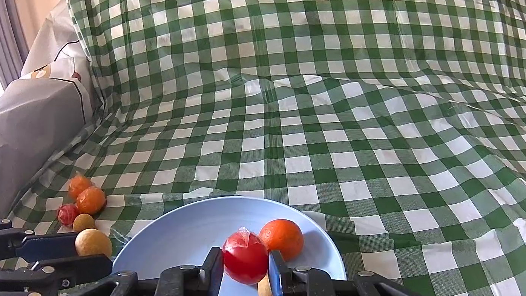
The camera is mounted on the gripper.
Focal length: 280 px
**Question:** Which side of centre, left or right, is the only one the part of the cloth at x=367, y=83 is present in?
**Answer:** right

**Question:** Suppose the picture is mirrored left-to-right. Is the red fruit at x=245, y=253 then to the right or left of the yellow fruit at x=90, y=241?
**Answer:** left

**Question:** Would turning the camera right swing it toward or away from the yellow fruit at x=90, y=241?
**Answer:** away from

